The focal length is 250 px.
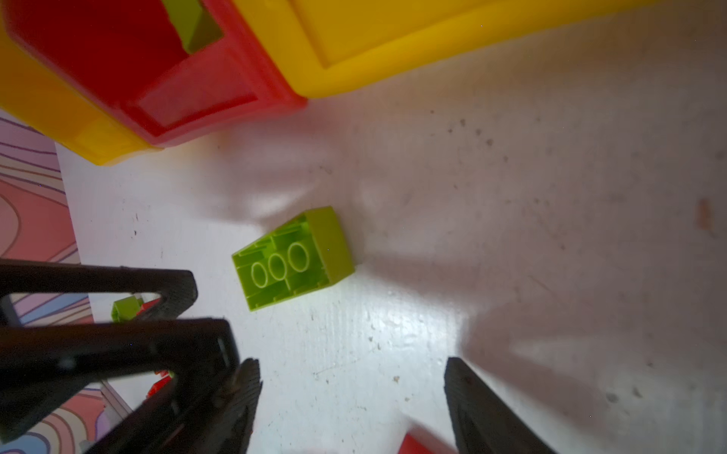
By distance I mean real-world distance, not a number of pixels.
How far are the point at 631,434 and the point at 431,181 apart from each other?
96 mm

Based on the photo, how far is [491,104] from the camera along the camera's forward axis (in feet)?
0.28

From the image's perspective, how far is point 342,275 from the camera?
114 mm

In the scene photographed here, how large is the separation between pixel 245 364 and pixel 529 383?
10.0cm

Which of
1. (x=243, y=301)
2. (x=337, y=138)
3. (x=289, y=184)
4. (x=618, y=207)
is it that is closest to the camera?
(x=618, y=207)

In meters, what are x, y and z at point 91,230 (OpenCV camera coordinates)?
(-0.389, 0.007, 0.383)

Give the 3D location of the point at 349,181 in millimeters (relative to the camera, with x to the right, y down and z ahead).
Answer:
(-1, -19, 119)

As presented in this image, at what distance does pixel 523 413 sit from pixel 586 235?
0.07 meters

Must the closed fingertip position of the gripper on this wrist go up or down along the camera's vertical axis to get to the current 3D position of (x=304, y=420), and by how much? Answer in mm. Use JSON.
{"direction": "down", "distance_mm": 69}

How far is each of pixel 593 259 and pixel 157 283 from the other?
0.554 feet

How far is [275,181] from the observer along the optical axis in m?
0.15

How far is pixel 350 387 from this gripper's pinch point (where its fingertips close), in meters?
0.06

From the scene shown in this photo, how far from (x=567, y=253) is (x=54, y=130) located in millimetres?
325

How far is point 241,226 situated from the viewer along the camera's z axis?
17.2 centimetres

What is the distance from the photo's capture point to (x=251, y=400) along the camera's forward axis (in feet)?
0.28

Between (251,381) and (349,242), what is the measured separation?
0.216ft

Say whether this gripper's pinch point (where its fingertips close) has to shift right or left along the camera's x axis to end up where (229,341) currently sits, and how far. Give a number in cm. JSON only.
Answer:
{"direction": "left", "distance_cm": 3.2}

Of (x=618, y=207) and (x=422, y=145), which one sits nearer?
(x=618, y=207)

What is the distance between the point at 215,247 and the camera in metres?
0.19

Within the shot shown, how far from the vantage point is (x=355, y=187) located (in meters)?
0.12

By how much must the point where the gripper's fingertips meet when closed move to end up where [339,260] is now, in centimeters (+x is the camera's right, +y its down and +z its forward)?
(-0.4, -3.5, 2.2)

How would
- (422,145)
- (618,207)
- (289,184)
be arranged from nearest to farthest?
(618,207)
(422,145)
(289,184)

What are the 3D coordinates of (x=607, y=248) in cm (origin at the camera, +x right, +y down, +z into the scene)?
(7.5, 0.6, 7.4)

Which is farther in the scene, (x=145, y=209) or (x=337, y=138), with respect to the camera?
(x=145, y=209)

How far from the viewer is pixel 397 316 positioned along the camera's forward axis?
0.383 ft

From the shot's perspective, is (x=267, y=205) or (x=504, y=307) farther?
(x=267, y=205)

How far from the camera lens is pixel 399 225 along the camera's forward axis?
0.359ft
